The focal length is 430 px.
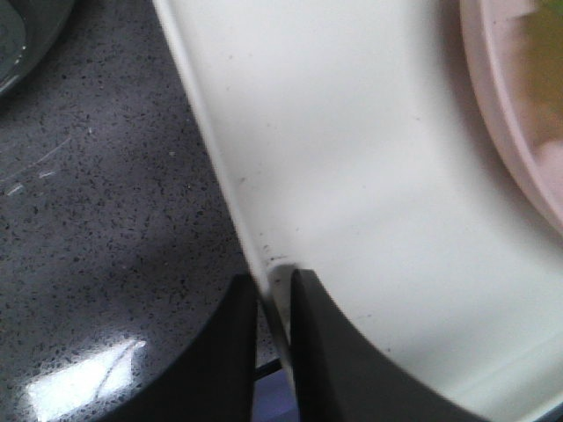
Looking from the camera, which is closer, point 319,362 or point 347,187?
point 319,362

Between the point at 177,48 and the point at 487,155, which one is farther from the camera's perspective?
the point at 487,155

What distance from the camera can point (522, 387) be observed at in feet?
0.498

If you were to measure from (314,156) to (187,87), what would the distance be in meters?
0.041

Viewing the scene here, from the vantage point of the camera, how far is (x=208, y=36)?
0.385ft

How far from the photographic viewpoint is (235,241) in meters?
0.261

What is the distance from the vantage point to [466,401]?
14.9 cm

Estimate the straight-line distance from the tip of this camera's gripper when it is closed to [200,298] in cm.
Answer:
14.2

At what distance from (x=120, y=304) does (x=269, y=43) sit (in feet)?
0.599

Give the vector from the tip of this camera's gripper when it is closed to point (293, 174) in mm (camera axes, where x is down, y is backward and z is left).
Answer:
(-35, -5, -6)

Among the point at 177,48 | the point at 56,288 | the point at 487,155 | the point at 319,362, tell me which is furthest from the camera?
the point at 56,288

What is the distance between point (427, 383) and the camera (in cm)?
14.5

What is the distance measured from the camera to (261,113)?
123mm

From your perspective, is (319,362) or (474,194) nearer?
(319,362)

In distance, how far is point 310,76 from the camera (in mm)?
125

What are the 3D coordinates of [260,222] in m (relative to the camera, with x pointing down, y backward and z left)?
(0.009, -0.124, 0.003)

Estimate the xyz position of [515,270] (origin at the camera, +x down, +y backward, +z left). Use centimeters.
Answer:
(2.7, -14.8, -8.3)

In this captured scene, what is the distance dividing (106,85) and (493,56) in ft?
0.699

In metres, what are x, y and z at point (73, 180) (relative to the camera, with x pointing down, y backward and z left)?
(-0.005, -0.249, 0.113)

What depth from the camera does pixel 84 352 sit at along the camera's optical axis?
23.8cm

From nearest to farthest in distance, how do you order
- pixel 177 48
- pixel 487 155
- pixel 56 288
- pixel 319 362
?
1. pixel 319 362
2. pixel 177 48
3. pixel 487 155
4. pixel 56 288

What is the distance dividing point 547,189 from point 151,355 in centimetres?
20.9

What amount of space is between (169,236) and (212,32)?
16.0 cm

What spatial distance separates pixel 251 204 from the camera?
124 mm

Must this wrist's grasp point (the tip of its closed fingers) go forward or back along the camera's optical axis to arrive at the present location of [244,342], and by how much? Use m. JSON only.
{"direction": "back", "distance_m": 0.039}

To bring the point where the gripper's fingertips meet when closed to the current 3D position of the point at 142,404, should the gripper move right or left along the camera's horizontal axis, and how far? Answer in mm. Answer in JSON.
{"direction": "left", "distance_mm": 18}

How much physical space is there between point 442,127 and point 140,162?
179 millimetres
